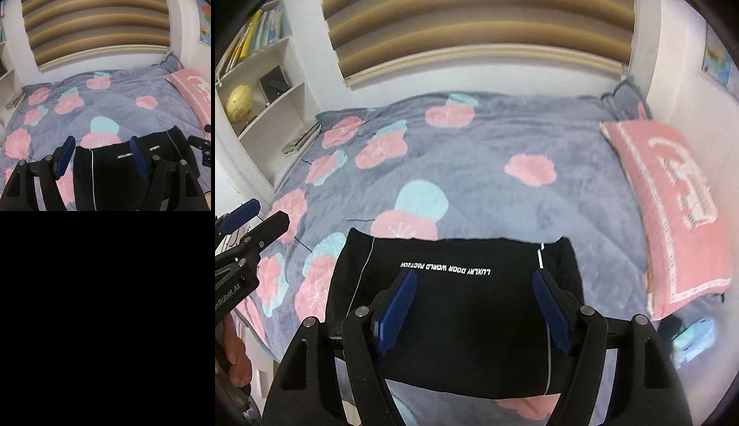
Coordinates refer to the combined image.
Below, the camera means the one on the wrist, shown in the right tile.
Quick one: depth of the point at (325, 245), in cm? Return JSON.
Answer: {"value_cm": 50.9}
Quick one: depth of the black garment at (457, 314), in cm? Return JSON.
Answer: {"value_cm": 31.5}
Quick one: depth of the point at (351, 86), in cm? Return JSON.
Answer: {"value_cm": 73.7}
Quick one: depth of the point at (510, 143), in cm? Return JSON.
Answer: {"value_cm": 64.4}
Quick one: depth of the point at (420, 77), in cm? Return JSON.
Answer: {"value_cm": 73.0}
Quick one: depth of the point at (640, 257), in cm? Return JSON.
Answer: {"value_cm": 37.6}
